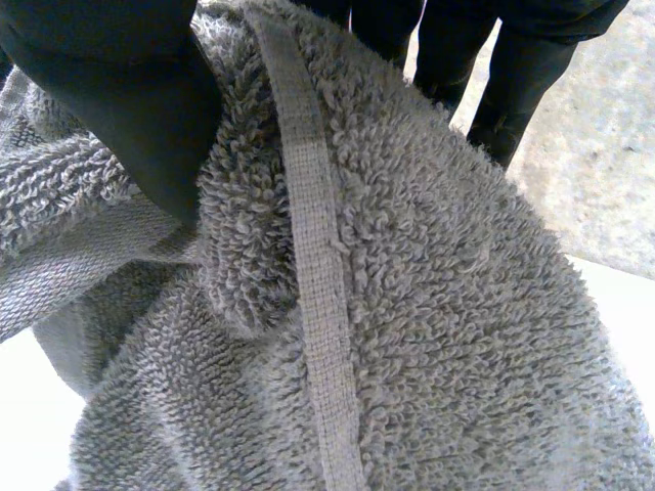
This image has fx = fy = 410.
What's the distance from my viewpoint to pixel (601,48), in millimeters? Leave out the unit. 534
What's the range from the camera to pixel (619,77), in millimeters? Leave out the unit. 530
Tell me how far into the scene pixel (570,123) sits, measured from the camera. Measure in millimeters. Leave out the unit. 576
